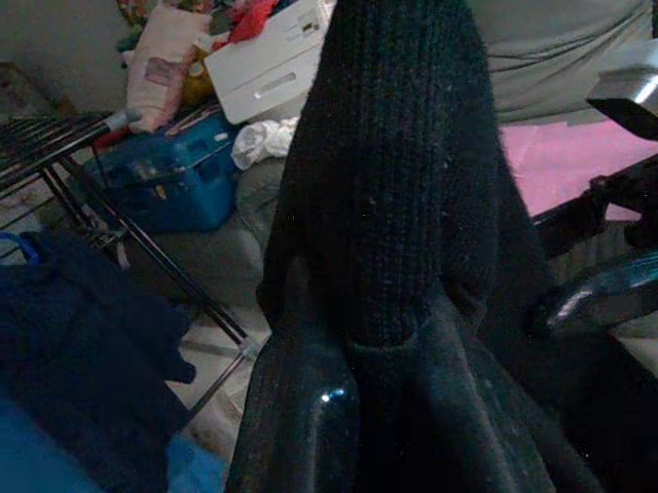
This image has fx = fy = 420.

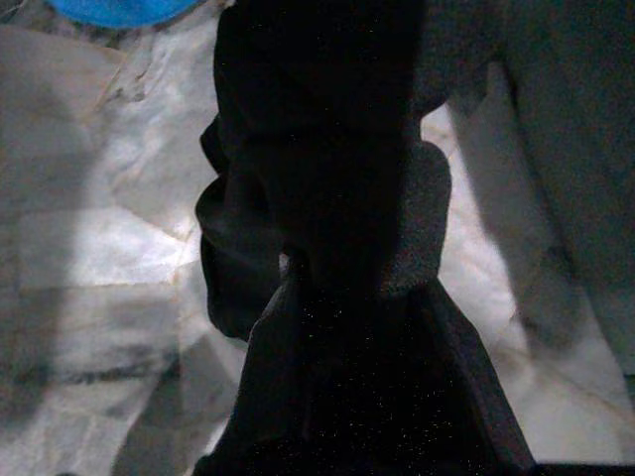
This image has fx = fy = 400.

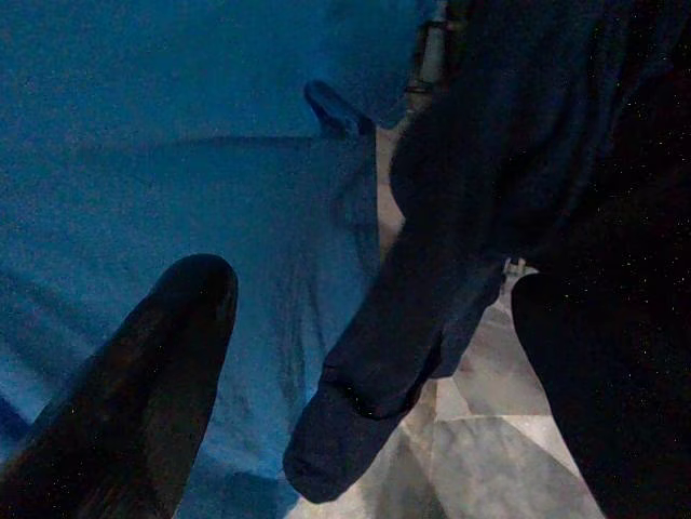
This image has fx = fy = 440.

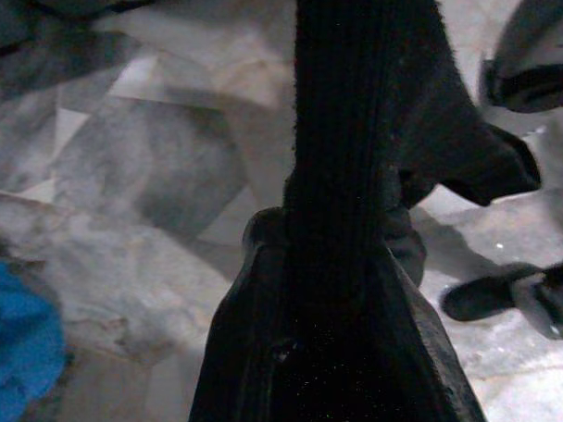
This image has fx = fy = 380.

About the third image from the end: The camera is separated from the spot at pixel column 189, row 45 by 890 mm.
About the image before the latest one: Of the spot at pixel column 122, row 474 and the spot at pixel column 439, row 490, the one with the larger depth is the spot at pixel column 439, row 490.
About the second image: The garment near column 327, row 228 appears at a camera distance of 69 mm.
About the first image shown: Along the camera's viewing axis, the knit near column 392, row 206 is 58 mm out.
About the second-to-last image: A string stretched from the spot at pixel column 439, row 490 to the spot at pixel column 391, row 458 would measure 87 mm.
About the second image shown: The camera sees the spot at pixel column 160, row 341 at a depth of 650 mm.
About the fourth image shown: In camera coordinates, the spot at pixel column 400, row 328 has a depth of 61 mm.
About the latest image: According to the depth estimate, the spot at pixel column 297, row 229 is 67 mm from the camera.
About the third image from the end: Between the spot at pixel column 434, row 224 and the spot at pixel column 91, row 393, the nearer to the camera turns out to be the spot at pixel column 434, row 224.
